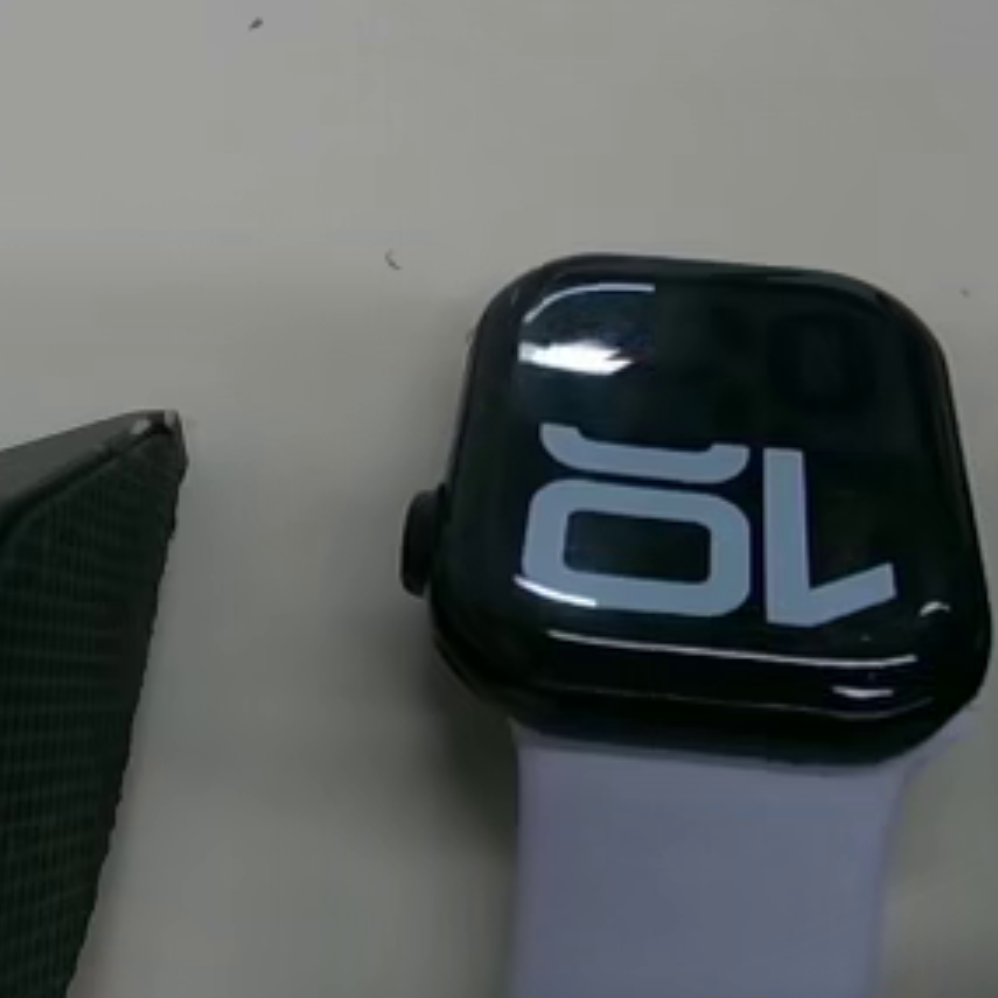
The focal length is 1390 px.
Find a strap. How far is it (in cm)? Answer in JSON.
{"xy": [702, 898], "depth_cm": 8.0}
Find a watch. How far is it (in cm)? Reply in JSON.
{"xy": [695, 548], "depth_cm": 8.5}
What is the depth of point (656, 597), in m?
0.082
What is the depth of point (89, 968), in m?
0.085
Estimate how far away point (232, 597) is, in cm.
10.3
